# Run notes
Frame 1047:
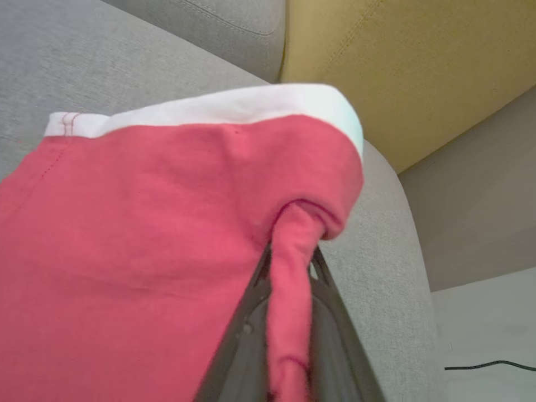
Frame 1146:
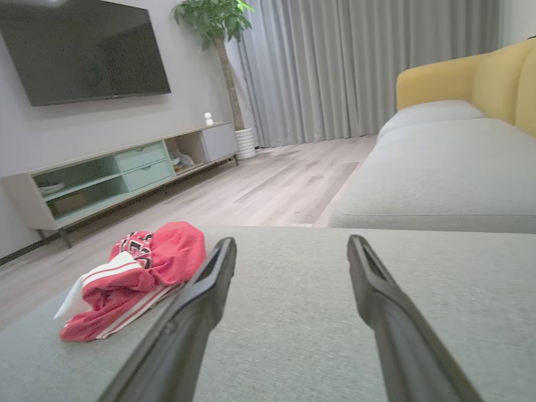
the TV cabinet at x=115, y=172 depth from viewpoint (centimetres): 211
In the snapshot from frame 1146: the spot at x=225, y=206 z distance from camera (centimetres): 195
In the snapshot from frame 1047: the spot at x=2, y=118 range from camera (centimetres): 17
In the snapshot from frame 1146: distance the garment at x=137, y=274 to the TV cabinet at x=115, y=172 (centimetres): 204
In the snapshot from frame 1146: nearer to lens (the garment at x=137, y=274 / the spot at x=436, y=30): garment at x=137, y=274
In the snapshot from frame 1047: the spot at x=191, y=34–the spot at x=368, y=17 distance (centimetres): 23
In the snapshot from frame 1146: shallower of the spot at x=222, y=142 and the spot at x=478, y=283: spot at x=478, y=283
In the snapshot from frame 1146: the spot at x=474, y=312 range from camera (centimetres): 22
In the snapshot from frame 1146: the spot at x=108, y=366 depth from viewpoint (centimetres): 27
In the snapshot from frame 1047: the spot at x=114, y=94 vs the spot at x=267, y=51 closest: spot at x=114, y=94
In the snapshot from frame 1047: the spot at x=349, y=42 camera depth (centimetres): 36
